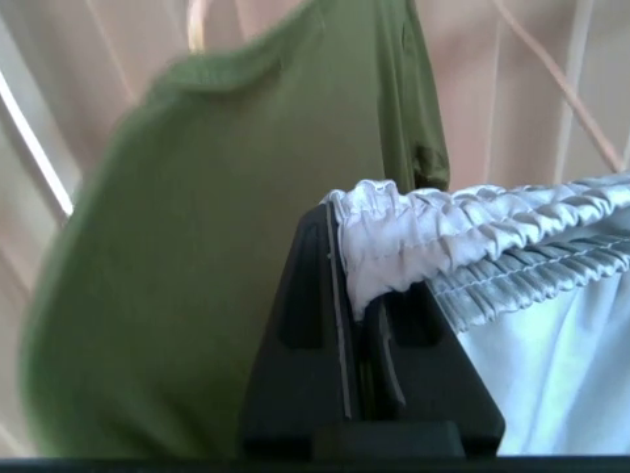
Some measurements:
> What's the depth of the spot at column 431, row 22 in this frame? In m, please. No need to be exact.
0.54
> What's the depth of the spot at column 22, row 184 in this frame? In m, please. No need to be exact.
0.50
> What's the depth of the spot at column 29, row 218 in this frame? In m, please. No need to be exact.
0.53
